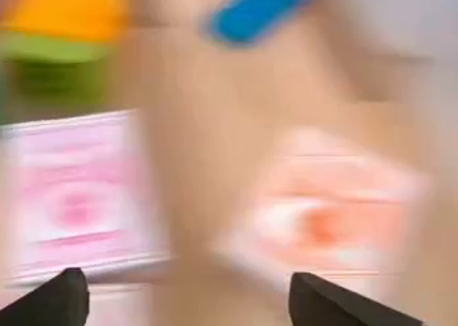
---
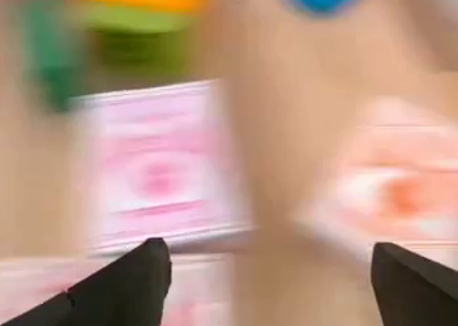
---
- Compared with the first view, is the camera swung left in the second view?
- Yes
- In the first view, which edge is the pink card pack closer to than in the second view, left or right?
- Left
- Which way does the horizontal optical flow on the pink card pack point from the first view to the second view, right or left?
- Right
